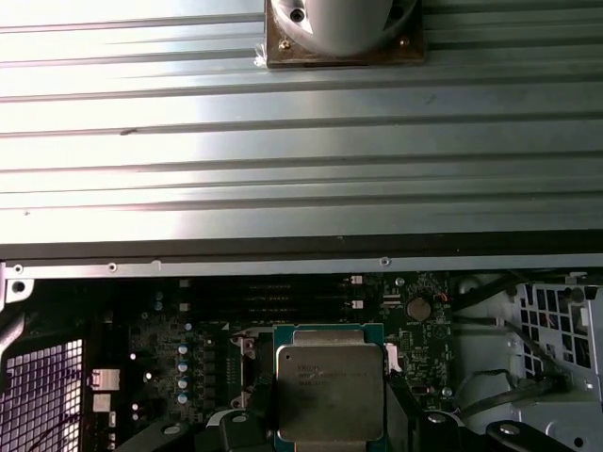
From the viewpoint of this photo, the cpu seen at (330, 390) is 15 cm away.
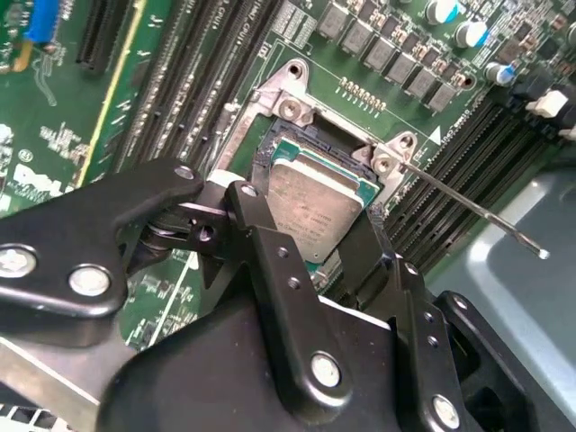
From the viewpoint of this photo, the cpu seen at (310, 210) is 15 cm away.
